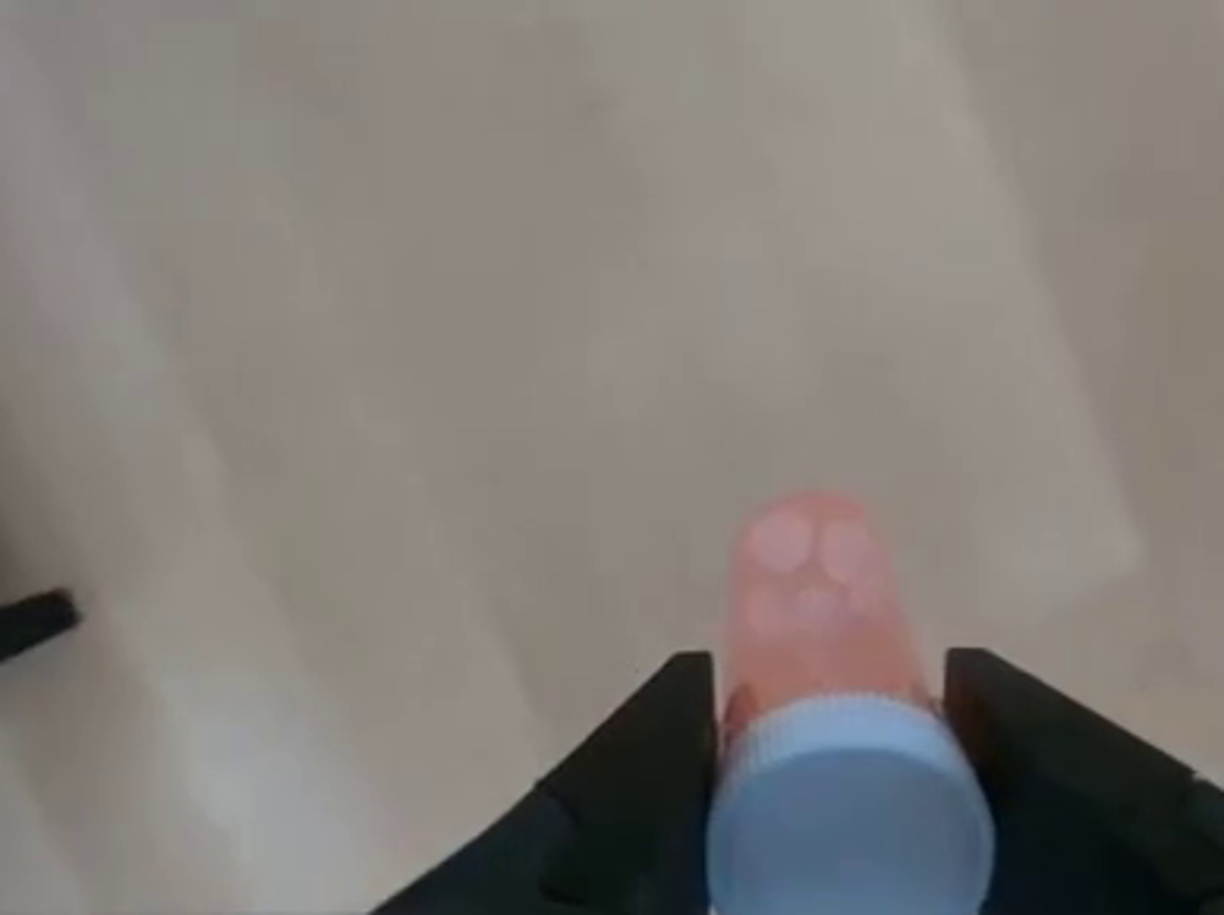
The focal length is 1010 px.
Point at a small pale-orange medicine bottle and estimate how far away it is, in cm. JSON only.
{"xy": [847, 853], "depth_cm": 8.2}
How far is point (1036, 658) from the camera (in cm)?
21.6
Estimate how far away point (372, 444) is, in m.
0.233
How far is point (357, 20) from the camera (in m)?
0.217
